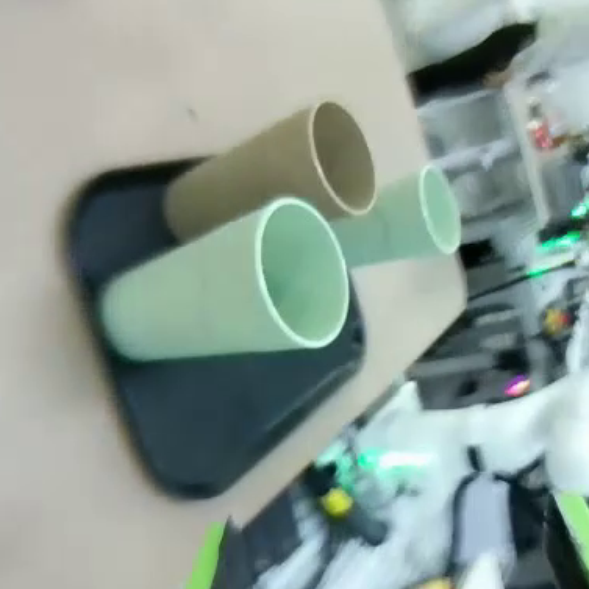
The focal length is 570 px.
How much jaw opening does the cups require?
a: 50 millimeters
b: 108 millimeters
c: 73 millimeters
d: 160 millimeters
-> c
